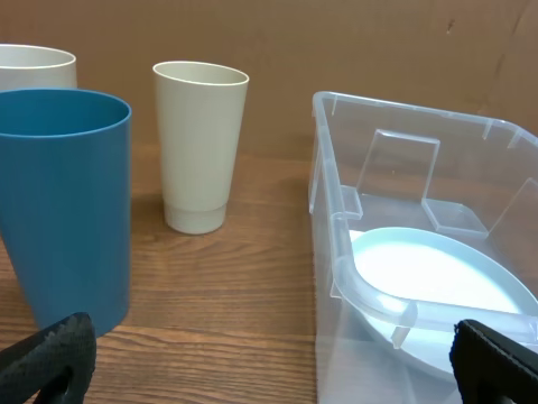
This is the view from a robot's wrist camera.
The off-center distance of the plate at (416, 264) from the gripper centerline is 14.0 centimetres to the right.
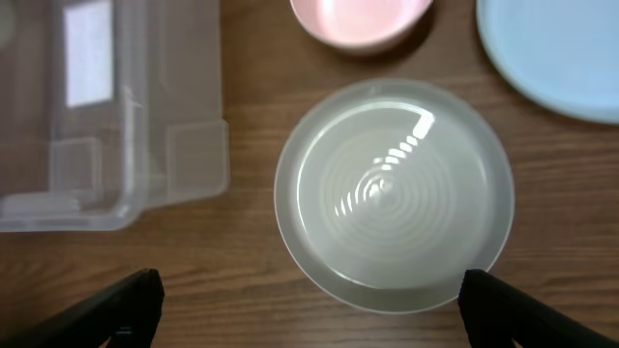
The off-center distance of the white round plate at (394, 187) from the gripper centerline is 7.3 centimetres to the right.
